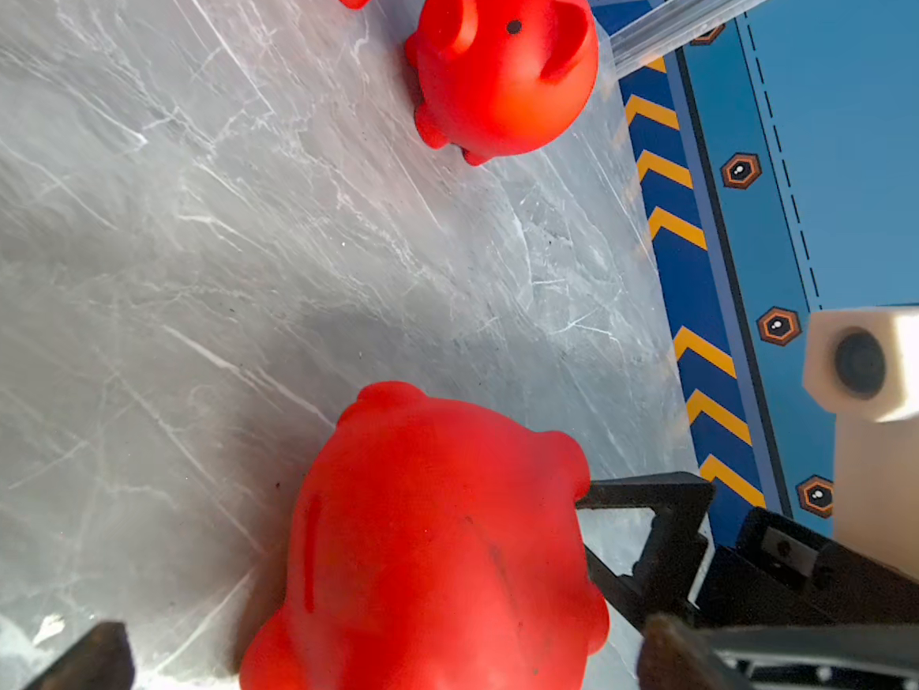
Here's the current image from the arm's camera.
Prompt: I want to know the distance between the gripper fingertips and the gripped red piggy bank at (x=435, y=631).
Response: 4.5 centimeters

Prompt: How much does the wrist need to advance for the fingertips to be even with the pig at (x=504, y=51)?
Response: 24.8 centimeters

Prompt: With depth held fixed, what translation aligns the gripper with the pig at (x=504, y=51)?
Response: Right: 5.9 centimeters, up: 9.2 centimeters

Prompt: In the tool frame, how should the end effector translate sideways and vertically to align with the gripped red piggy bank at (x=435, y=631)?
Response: Right: 1.1 centimeters, down: 3.3 centimeters

